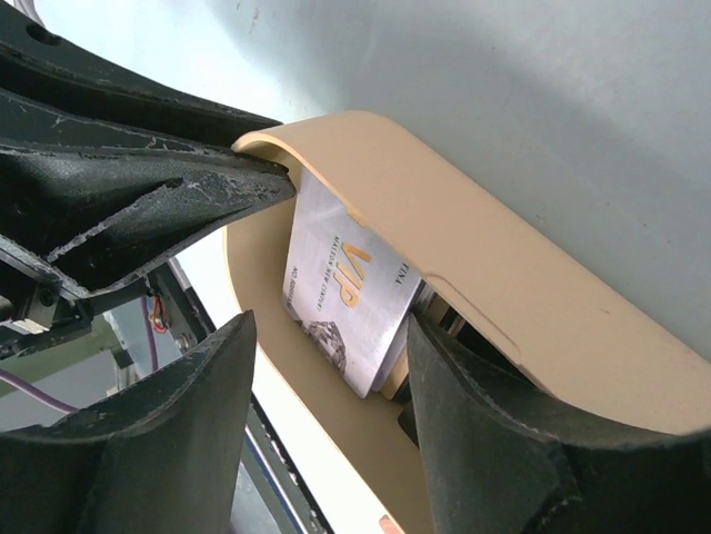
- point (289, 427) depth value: 34.2 centimeters
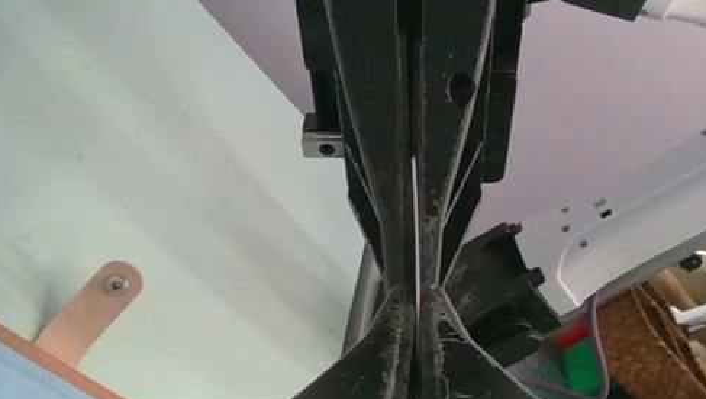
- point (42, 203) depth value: 34.2 centimeters
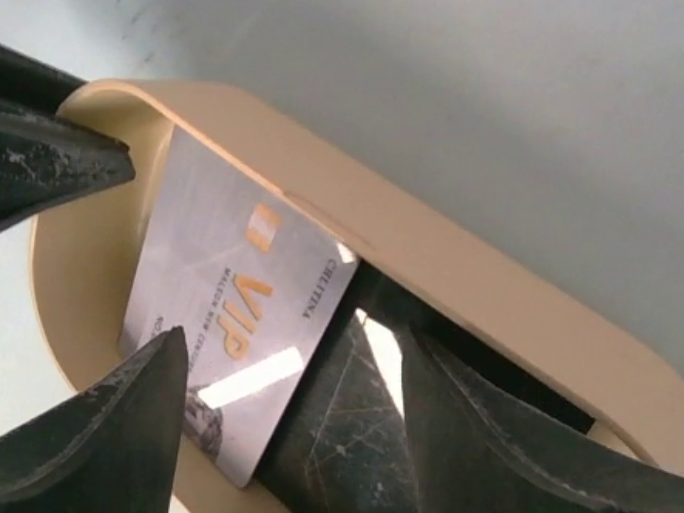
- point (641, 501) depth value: 6.2 centimeters
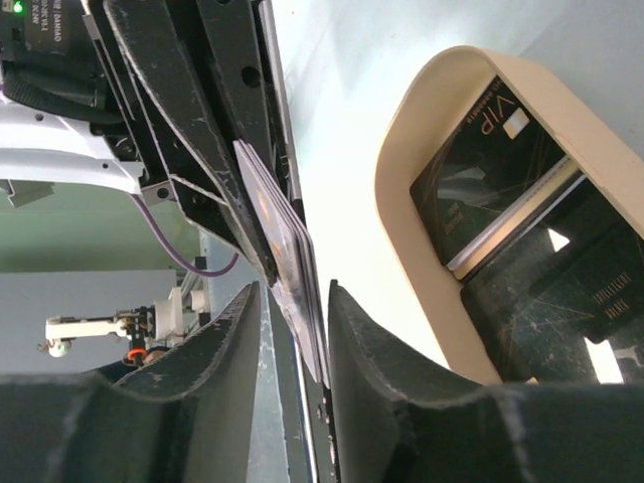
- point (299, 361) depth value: 46.4 centimeters
